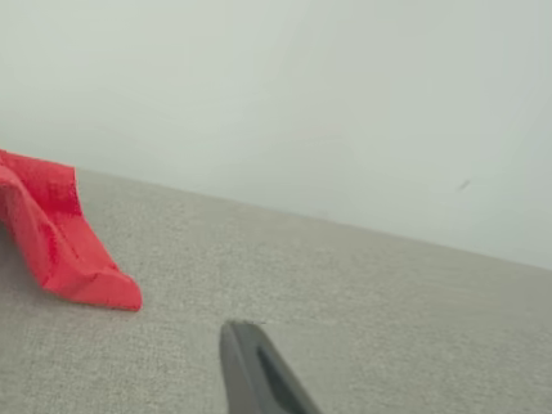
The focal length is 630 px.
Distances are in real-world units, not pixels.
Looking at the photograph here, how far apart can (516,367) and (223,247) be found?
0.164m

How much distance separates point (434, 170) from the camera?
2.135 ft

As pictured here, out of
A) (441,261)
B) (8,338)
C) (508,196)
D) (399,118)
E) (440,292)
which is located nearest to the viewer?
(8,338)

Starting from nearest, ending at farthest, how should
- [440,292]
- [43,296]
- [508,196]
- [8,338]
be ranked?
[8,338]
[43,296]
[440,292]
[508,196]

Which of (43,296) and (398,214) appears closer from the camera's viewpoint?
(43,296)

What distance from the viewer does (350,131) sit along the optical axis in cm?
61.8

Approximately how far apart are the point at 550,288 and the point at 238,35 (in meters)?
0.301

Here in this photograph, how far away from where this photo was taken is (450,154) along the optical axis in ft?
2.118

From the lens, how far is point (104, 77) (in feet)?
1.813

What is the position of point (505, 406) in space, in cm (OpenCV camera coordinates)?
(10.6, 9.6, 33.0)

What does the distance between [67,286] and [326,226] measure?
226 mm

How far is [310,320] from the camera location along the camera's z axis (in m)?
0.337

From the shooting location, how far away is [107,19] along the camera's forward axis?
1.745ft

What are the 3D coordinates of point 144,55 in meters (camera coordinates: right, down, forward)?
(-0.112, -0.132, 0.550)

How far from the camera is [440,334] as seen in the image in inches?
14.53

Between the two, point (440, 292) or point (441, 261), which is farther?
point (441, 261)

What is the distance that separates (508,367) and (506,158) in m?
0.330

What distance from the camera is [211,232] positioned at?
0.395 metres

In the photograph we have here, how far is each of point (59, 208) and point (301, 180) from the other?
323 millimetres

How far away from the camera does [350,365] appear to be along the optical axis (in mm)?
315

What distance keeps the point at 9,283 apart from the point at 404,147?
433 mm

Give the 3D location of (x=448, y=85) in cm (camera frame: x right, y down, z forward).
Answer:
(14.0, -10.2, 61.4)

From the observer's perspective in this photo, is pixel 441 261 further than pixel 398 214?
No
